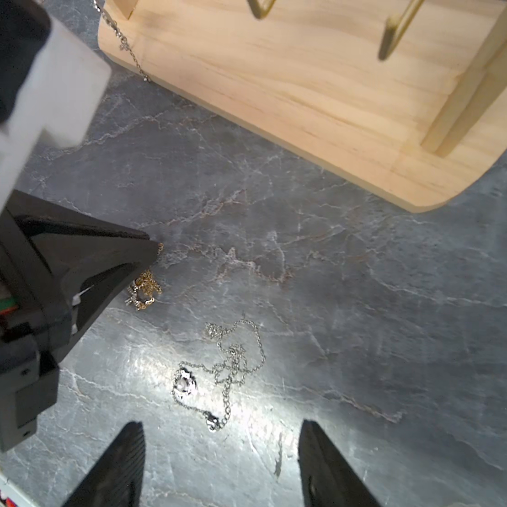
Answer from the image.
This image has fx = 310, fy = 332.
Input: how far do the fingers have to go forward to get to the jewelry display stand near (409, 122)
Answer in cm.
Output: 9.3 cm
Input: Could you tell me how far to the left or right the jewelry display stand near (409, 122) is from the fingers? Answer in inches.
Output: right by 3.4 in
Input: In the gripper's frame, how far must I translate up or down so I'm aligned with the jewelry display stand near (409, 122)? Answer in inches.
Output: up by 3.1 in
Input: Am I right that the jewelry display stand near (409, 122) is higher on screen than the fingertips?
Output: yes
